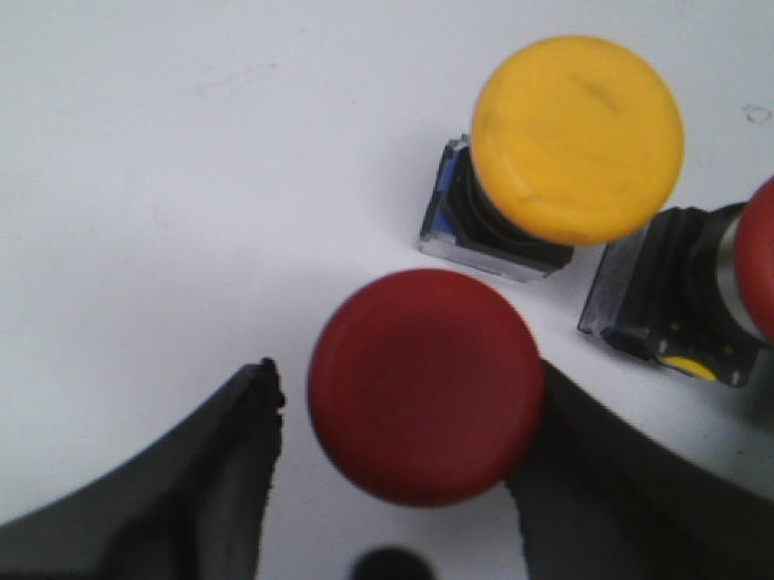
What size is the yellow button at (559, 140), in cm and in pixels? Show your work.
True size: about 3.8 cm
Edge pixels: (471, 140), (682, 140)
Size in pixels = 682 - 471 = 211 px
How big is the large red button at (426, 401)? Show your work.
True size: about 3.9 cm
Edge pixels: (426, 270), (426, 505)
Size in pixels = 505 - 270 = 235 px
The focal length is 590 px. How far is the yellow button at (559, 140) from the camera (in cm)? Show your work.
Distance from the camera = focal length * true size / size in pixels = 590 * 3.8 / 211 = 10.6 cm
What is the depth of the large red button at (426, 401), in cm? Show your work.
Distance from the camera = focal length * true size / size in pixels = 590 * 3.9 / 235 = 9.8 cm
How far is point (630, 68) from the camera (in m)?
0.107
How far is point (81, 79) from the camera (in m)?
0.176
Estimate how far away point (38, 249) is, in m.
0.167
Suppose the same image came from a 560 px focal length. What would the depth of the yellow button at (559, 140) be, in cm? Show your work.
Distance from the camera = focal length * true size / size in pixels = 560 * 3.8 / 211 = 10.1 cm
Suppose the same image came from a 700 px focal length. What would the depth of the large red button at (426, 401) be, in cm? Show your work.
Distance from the camera = focal length * true size / size in pixels = 700 * 3.9 / 235 = 11.6 cm
